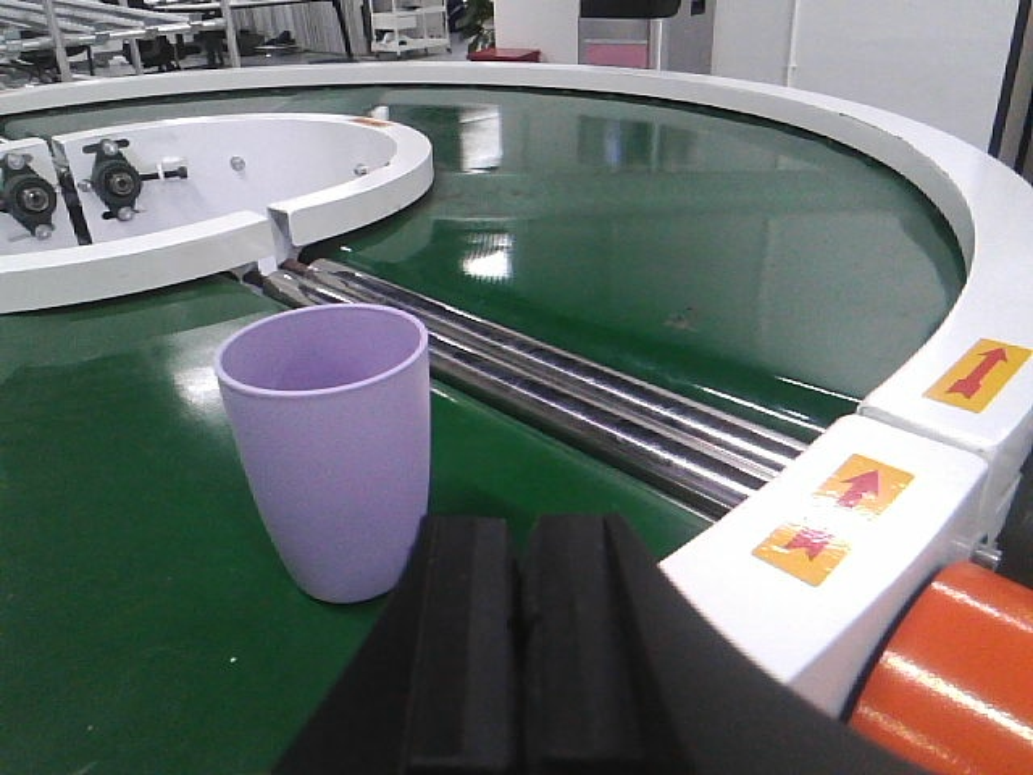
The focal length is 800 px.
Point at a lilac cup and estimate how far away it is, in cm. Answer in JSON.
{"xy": [328, 446], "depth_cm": 27.1}
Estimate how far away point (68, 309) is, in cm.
60.2
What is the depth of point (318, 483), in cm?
27.9
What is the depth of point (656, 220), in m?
0.740
